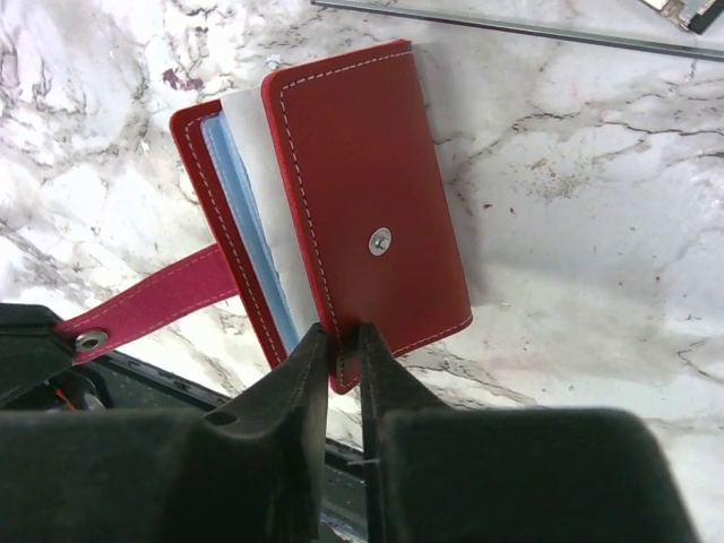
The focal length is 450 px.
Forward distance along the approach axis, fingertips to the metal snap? 16 mm.
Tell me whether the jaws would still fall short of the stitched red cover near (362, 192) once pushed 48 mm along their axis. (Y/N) N.
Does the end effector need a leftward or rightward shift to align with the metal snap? Confirmed: right.
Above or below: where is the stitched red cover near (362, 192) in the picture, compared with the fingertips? The stitched red cover near (362, 192) appears above the fingertips in the picture.
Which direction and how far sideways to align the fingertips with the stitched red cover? From here, 5 mm right.
